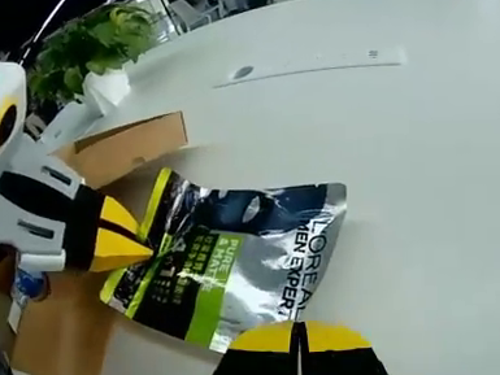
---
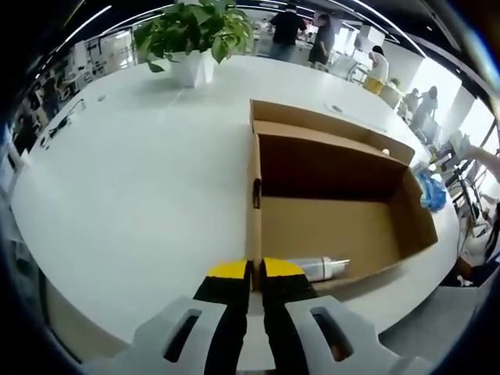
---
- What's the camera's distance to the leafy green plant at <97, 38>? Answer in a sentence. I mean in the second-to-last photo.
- The leafy green plant at <97, 38> is at a depth of 493 mm.
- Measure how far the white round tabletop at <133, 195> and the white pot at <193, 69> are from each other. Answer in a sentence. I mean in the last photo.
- Between the white round tabletop at <133, 195> and the white pot at <193, 69>, the distance is 389 mm.
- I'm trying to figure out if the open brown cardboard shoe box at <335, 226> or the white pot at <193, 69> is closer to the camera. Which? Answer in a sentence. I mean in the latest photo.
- In the depth comparison of the open brown cardboard shoe box at <335, 226> and the white pot at <193, 69>, the closer one is the open brown cardboard shoe box.
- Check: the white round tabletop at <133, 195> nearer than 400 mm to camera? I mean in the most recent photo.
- Yep
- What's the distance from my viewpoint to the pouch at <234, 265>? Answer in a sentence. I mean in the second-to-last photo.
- In camera coordinates, the pouch at <234, 265> has a depth of 167 mm.
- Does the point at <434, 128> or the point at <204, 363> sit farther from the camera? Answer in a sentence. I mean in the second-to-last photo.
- Given the point at <434, 128> and the point at <204, 363>, the farther one from the lens is the point at <434, 128>.
